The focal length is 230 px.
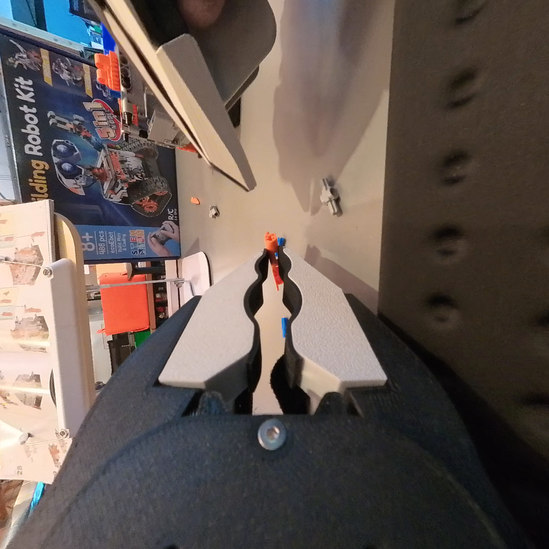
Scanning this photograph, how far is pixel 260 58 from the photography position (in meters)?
0.106

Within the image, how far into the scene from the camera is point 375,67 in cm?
11.0

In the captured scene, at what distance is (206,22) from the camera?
0.089m

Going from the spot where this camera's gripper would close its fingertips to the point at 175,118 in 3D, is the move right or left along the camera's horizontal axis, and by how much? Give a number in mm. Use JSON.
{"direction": "left", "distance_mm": 56}

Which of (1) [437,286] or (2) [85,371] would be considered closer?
(1) [437,286]

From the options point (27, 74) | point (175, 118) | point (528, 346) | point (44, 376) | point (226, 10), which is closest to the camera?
point (528, 346)

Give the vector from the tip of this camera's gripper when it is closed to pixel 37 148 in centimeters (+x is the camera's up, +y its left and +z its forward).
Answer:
(17.1, 35.3, 19.1)

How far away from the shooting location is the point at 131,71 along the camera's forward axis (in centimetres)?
18.8

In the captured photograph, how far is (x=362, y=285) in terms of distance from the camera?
4.93 inches

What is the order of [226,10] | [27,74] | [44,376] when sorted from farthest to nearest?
[27,74]
[44,376]
[226,10]

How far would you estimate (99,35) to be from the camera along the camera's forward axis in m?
4.121

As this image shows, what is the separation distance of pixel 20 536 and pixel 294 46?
23.7 cm

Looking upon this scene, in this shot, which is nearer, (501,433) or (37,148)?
(501,433)

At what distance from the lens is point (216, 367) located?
0.219 feet

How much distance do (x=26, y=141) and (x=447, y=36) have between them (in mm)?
506

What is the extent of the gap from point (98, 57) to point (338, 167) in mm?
217

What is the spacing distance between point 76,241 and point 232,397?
0.317 metres

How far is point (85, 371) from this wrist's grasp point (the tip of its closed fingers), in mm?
301

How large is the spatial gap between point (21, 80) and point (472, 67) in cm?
53.4

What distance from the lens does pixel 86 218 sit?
38.7cm

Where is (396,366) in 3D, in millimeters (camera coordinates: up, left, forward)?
(-27, -36, 67)

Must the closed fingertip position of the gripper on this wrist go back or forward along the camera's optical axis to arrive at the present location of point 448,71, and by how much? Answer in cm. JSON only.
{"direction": "back", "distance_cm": 8.1}

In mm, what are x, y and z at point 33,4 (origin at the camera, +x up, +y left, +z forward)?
(5164, 4602, 4400)

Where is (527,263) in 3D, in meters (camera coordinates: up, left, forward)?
(0.003, -0.066, 0.060)

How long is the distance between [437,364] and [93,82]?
22.28 inches

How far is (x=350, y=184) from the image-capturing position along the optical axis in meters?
0.127

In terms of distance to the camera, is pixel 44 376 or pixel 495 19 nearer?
pixel 495 19
